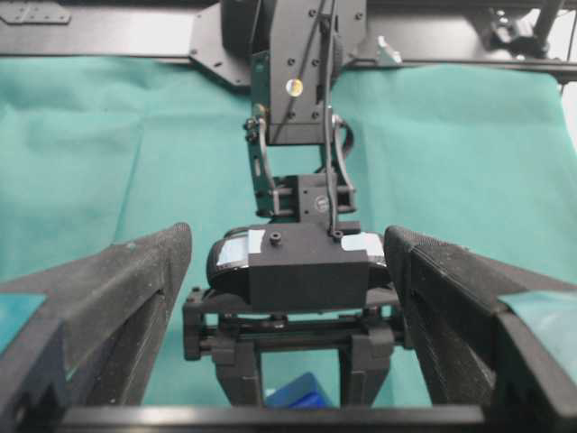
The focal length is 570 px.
1. Please report the distance between the lens and the point at 396,158.
591 millimeters
2. Determine whether the point at 84,114 is positioned at a distance of less than 1000 millimeters from the camera. (yes/no)
Yes
3. Give the 3D distance separating the point at 24,373 and the point at 84,114.
581 millimeters
4. What distance separates the point at 492,80 from the point at 367,175?
212 millimeters
5. How far into the scene is the point at 145,287, counting from the camera?
127 millimeters
